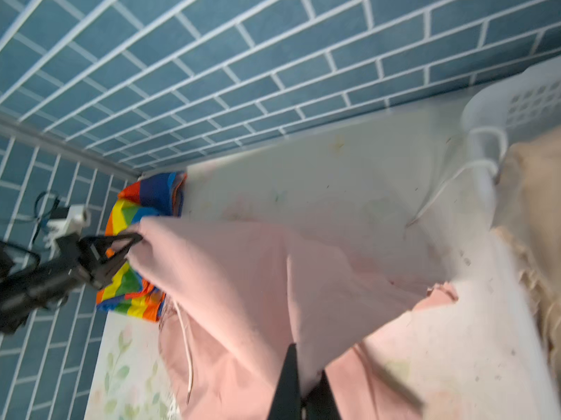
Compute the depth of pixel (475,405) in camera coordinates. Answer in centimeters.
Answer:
24.8 cm
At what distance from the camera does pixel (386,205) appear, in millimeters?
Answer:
362 mm
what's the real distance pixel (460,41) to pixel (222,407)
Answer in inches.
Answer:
24.2 in
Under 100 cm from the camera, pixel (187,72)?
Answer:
yes
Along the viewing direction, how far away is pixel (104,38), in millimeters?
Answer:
369 mm
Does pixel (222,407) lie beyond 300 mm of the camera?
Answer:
yes
